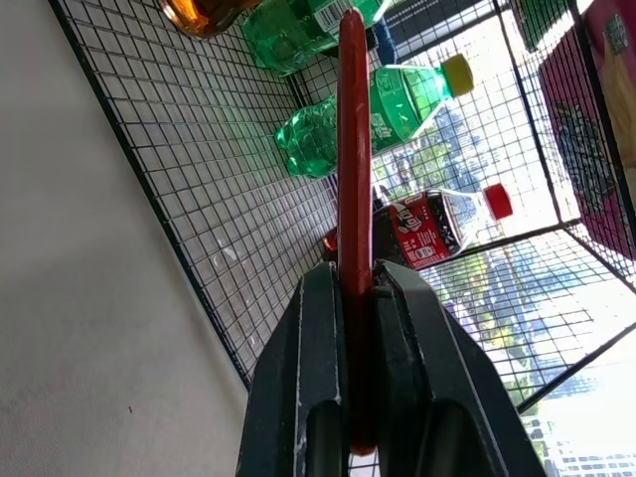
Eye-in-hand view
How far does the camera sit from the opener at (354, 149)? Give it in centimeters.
8.4
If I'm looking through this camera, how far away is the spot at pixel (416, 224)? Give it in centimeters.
31.4
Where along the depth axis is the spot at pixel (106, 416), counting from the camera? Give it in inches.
5.2
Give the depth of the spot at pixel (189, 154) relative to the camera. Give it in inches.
8.2
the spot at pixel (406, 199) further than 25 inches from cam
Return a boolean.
False
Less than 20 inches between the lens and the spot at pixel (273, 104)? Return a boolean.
True
